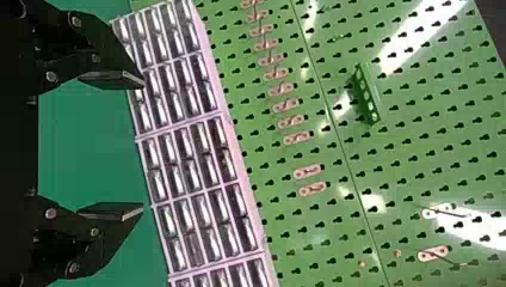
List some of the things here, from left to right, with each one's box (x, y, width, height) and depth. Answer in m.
- green pegboard panel: [39, 0, 128, 287]; 0.454 m
- green pegboard panel: [196, 0, 310, 287]; 0.711 m
- green terminal block: [352, 63, 30, 61]; 0.697 m

